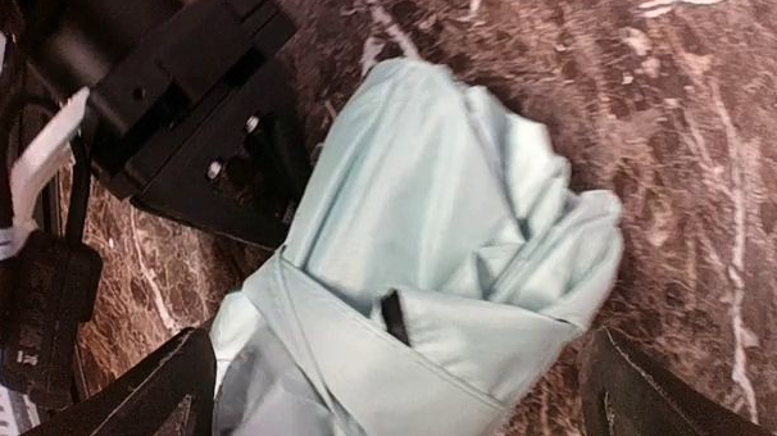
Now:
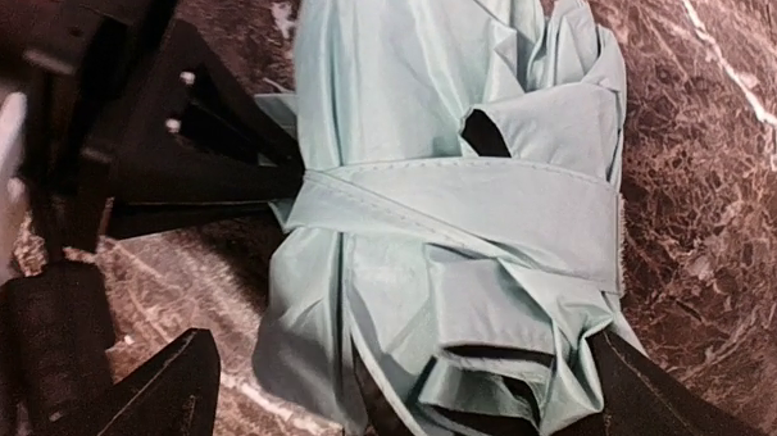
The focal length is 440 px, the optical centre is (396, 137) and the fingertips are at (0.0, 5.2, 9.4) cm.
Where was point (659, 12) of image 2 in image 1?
[708, 232]
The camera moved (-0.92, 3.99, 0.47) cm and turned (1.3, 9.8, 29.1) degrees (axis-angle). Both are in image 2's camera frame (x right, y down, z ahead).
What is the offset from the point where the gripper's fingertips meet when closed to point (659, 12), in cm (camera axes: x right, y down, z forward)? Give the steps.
Same point in image 1: (708, 232)
Lens distortion: too large to triangulate
Depth by eye ≈ 18.0 cm
Right of the camera ≈ 12.7 cm
Down from the camera ≈ -6.0 cm
From the fingertips = (right, down, depth) - fingertips = (12.7, -6.0, 18.0) - (0.0, 5.2, 9.4) = (12.7, -11.2, 8.6) cm
Between the fingers? no
